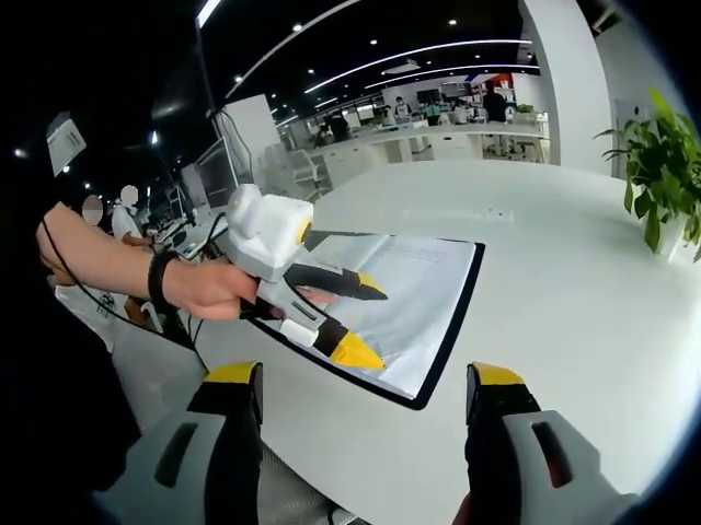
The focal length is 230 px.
The extra depth of pixel (422, 268) over pixel (385, 451) is 19.8 centimeters.
Relative to the camera, pixel (418, 93) sits at a depth of 416.5 centimeters.
The distance between the lens and pixel (343, 162) is 273.8 centimeters.
Of pixel (398, 184) and pixel (221, 423), the more distant from the viewpoint is pixel (398, 184).
The straight-line distance between pixel (385, 451) and pixel (418, 93) is 599.9 centimeters.
Pixel (336, 348) appears at a camera distance of 19.1 centimeters.
As the crow flies, pixel (221, 423) to pixel (398, 184) is 86.3 centimeters.
